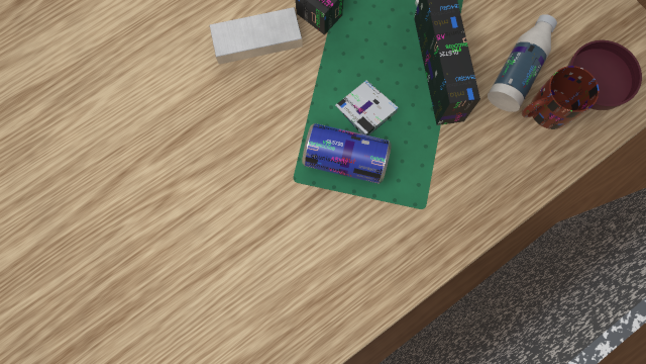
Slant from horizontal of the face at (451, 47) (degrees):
0°
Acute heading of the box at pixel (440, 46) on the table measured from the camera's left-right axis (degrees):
81°
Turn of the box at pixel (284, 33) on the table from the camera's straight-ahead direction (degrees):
77°
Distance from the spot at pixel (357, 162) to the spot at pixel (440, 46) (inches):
8 inches
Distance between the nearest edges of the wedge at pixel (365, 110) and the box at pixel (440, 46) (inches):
2 inches
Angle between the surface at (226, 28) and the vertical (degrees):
90°
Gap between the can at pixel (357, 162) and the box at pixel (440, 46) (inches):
3 inches
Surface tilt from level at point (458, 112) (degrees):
90°
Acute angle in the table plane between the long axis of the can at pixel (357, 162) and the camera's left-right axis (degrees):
14°
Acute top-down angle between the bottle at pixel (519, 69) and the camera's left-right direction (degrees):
59°
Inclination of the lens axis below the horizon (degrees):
77°
